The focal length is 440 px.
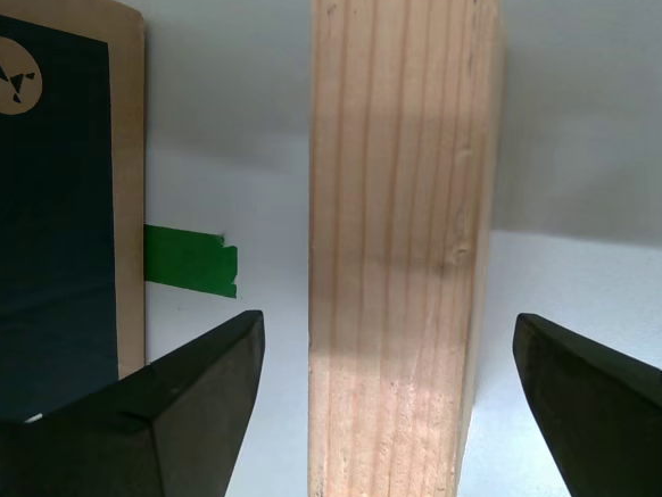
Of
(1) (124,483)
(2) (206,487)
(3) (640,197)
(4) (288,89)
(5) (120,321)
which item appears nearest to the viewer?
(1) (124,483)

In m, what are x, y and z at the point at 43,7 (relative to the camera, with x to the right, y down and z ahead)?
(-0.097, -0.082, 0.154)

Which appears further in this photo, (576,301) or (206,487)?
(576,301)

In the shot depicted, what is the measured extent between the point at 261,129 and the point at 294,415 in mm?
120

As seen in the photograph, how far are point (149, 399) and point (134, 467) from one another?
0.010 m

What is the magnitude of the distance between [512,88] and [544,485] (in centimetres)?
13.7

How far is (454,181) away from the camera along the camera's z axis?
0.270 ft

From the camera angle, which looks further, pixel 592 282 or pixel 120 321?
pixel 120 321

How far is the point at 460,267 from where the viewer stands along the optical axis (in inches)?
3.35

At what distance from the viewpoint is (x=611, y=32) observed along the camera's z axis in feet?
0.394

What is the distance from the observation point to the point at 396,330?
0.093 metres

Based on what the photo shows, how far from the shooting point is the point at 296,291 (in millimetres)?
179

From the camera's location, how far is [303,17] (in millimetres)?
156

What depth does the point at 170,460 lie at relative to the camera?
0.064 meters

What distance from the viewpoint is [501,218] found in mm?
142

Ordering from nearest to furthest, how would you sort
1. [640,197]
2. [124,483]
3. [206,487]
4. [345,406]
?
[124,483]
[206,487]
[345,406]
[640,197]

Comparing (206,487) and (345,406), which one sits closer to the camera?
(206,487)

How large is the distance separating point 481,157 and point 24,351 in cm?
17.7

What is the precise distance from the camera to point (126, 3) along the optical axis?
0.186 meters

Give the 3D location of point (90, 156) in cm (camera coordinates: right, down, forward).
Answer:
(-9.5, -3.7, 17.9)

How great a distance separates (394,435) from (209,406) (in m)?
0.044

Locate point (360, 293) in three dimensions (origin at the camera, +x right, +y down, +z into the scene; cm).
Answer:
(0.6, 1.0, 9.5)

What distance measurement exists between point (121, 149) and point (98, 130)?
1.3 centimetres
